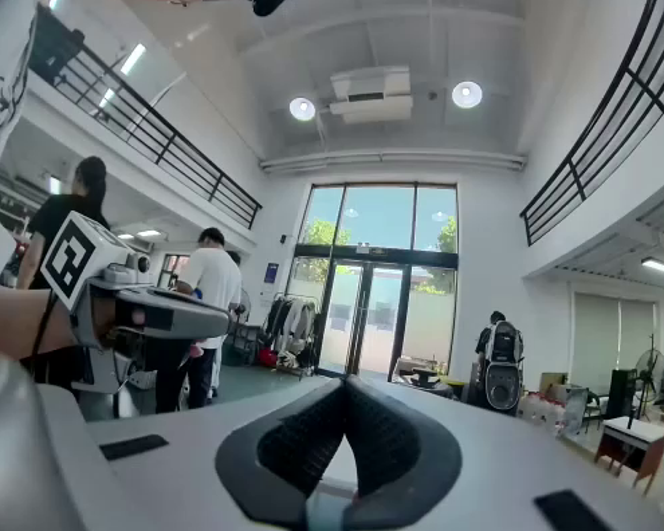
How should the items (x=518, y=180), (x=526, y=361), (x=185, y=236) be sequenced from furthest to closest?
(x=185, y=236), (x=518, y=180), (x=526, y=361)

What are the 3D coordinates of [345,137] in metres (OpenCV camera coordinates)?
(0.353, -3.781, 5.488)

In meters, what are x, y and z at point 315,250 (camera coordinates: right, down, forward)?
(-0.420, -0.402, 5.277)

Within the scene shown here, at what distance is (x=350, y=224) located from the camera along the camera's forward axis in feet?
17.263

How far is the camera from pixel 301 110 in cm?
411.4

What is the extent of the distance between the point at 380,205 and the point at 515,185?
348.7 centimetres

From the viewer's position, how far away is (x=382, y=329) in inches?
164.90

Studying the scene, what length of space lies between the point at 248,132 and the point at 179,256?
5293mm

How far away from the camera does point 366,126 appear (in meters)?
5.001

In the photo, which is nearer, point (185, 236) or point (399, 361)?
point (399, 361)

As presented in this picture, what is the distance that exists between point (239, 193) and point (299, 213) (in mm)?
1788

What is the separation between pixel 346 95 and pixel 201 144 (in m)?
3.365

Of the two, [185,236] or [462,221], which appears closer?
[462,221]

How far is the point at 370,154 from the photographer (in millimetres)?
4806

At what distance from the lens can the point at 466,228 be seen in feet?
13.012

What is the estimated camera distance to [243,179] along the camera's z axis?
5348mm

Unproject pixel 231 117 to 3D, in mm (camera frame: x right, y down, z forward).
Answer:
(-2597, -3806, 4368)

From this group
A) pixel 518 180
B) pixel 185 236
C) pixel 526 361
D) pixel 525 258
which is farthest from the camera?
pixel 185 236

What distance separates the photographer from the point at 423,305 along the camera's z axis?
405.6 centimetres

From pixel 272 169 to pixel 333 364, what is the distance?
574.0cm

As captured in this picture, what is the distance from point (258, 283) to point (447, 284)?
462.5 centimetres

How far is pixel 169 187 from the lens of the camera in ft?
10.990

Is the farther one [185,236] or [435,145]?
[185,236]
